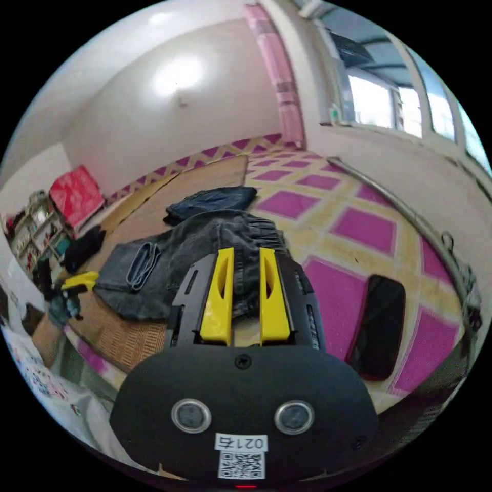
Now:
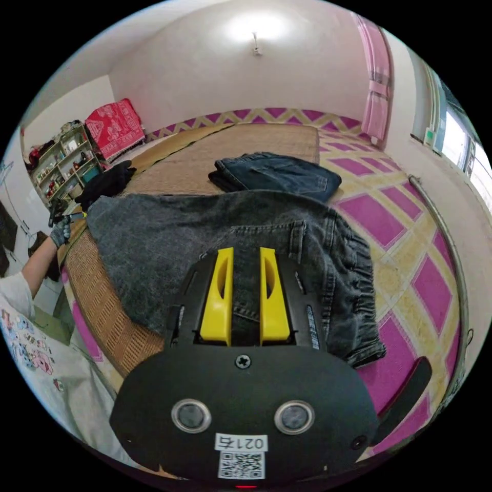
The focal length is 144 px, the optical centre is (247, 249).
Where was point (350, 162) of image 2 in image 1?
[271, 173]
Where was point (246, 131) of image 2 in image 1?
[190, 177]
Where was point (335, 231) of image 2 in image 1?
[241, 221]
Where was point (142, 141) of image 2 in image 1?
[103, 206]
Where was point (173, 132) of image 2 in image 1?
[129, 192]
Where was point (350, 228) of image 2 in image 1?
[253, 216]
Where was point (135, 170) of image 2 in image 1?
[105, 232]
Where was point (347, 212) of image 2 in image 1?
[262, 209]
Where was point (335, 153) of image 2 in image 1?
[259, 171]
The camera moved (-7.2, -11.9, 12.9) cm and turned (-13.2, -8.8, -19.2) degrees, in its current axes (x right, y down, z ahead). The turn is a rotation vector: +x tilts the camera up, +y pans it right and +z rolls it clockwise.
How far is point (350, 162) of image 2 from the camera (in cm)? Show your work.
In image 1: (271, 173)
Lens distortion: too large to triangulate
Depth by eye: about 53.0 cm
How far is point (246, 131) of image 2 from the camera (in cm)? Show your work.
In image 1: (190, 177)
Lens distortion: too large to triangulate
Depth by eye: about 96.4 cm
